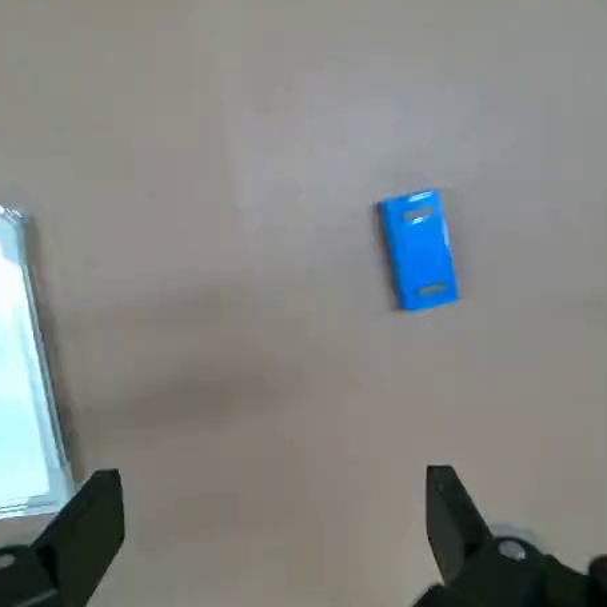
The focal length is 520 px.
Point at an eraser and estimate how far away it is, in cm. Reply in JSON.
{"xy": [418, 250], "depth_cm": 48.2}
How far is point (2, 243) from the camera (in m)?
0.48
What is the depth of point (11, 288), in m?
0.48
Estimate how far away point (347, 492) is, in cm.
54.1
